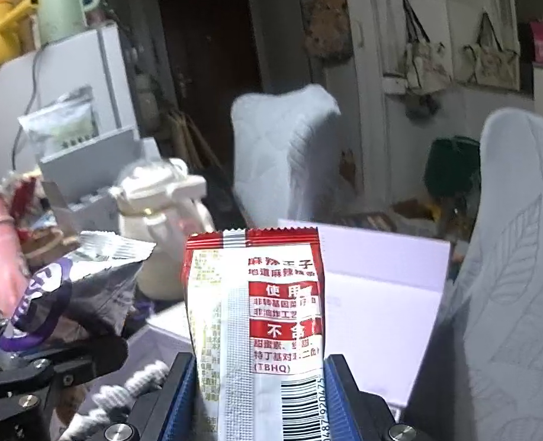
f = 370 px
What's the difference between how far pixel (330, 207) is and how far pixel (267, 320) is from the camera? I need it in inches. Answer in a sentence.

The distance from the camera to pixel (330, 207) exceeds that to pixel (267, 320) by 14.8 inches.

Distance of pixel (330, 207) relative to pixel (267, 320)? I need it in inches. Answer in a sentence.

Measured in 3D, the distance from pixel (267, 320) to pixel (330, 207) is 15.3 inches.

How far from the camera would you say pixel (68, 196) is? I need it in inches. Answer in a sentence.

In camera coordinates, pixel (68, 196) has a depth of 21.8 inches.

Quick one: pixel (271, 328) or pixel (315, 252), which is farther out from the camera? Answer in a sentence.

Between pixel (271, 328) and pixel (315, 252), the one that lies farther from the camera is pixel (315, 252).

